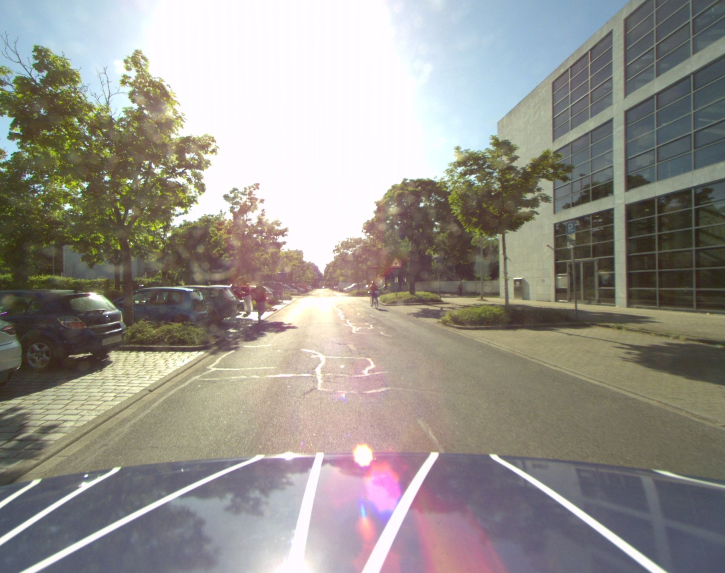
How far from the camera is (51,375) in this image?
207 inches

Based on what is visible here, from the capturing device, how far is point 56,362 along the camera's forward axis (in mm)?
5197

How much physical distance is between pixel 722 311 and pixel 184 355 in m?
23.6

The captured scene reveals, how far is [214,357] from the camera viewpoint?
7.73 metres

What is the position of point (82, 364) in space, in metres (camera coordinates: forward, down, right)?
(6.53, 1.66, -6.00)

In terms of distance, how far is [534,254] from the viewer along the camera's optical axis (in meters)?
26.4

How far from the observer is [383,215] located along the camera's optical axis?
78.2ft

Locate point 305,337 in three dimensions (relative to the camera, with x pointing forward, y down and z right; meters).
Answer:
(10.52, 1.61, -1.88)

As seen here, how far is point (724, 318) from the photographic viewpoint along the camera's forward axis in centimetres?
1498

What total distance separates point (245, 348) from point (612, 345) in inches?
373

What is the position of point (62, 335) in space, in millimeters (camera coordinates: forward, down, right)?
(5257, 855, -5225)

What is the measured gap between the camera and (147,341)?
771 centimetres

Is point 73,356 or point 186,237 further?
point 186,237

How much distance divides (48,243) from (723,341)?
24.1 m

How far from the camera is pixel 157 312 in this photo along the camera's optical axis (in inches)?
372

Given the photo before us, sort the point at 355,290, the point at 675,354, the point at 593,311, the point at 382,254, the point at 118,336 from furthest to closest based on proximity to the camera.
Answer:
the point at 355,290
the point at 382,254
the point at 593,311
the point at 675,354
the point at 118,336

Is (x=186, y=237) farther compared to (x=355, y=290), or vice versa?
(x=355, y=290)

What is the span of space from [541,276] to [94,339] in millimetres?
26489

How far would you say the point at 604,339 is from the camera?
34.1 feet

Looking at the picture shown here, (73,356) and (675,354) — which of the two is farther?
(675,354)

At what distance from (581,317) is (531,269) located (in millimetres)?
12007

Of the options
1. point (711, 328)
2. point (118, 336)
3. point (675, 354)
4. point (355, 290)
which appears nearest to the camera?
point (118, 336)

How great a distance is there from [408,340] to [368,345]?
1.55 metres
